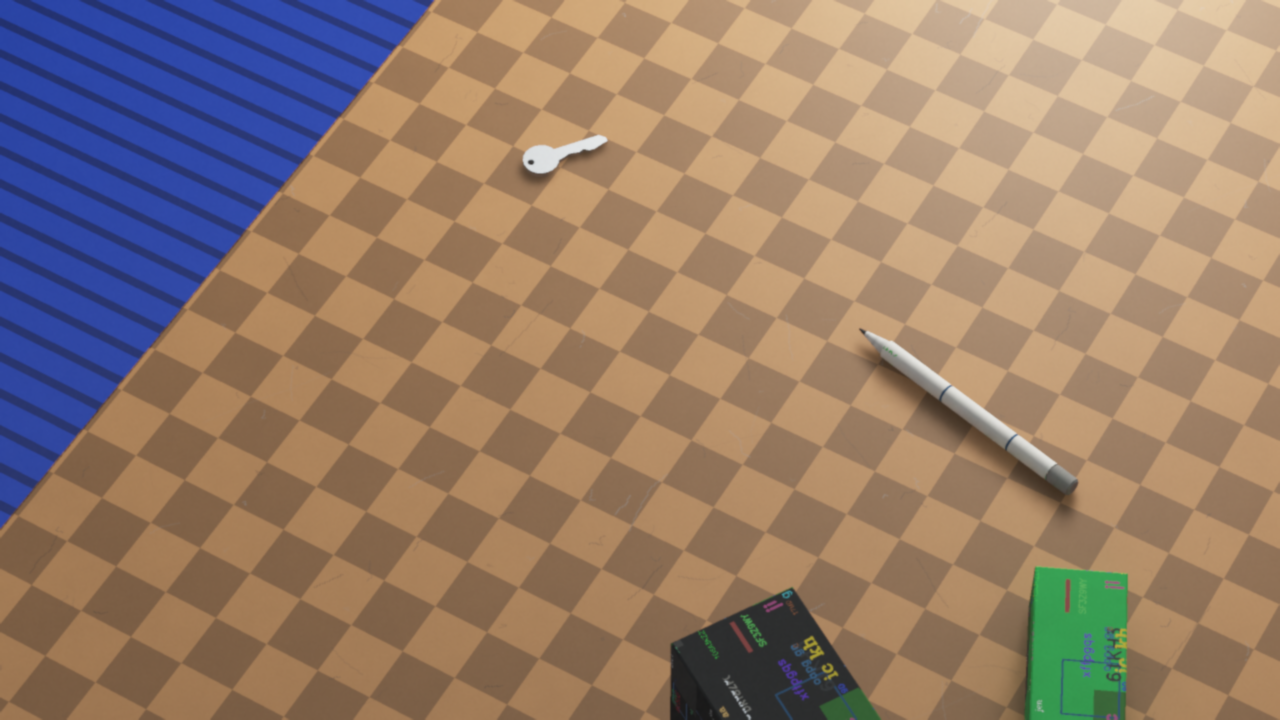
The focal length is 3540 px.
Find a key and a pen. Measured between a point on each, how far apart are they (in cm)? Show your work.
Key: at (552, 157), depth ≈ 193.9 cm
Pen: at (974, 414), depth ≈ 183.0 cm
Difference in the image plane ≈ 26.1 cm
Depth difference = 193.9 - 183.0 = 10.9 cm
Total distance = √(difference in the image plane² + depth difference²) = √(26.1² + 10.9²) = 28.3 cm
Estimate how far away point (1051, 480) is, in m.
1.810
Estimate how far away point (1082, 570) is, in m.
1.738
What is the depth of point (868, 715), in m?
1.544
